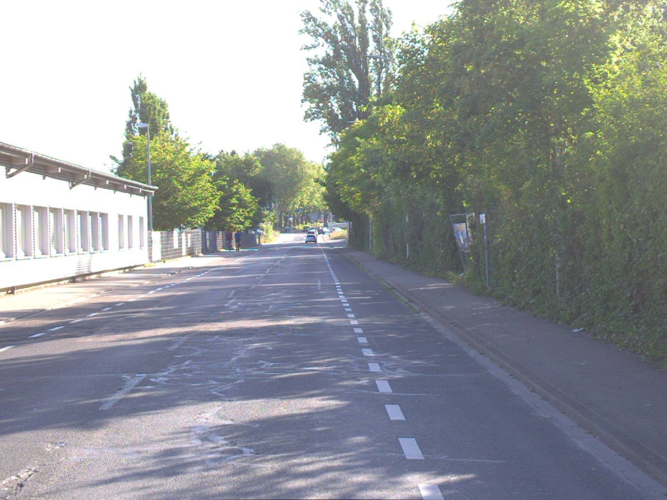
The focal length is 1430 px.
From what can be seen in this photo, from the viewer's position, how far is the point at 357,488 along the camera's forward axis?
845 cm

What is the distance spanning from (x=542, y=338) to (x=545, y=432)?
7921mm

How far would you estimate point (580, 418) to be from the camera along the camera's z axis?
467 inches

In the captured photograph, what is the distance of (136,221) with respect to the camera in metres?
59.7

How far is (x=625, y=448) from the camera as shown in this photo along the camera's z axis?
33.4 ft

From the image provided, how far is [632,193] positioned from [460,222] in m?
26.8

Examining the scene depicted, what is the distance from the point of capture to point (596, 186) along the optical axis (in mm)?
21027

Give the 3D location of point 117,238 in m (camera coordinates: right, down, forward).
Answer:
(-8.35, -0.42, 55.08)

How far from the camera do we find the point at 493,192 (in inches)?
1391

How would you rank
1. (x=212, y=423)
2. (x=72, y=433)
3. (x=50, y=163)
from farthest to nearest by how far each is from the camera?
(x=50, y=163) → (x=212, y=423) → (x=72, y=433)

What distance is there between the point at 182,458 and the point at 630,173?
9562mm

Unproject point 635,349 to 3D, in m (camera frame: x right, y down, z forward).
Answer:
(3.57, 1.17, 16.92)

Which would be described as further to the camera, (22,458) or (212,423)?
(212,423)

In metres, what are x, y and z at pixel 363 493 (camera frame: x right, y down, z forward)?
(0.17, 1.38, 8.15)

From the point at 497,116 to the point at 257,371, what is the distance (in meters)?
10.1

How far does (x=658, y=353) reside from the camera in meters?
16.2

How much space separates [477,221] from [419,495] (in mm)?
31229

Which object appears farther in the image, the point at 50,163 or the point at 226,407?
the point at 50,163

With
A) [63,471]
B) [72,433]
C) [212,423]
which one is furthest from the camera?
[212,423]

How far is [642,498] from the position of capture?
27.4 ft

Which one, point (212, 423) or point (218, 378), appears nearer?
point (212, 423)

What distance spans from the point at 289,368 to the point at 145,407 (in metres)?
3.50

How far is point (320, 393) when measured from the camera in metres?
13.0
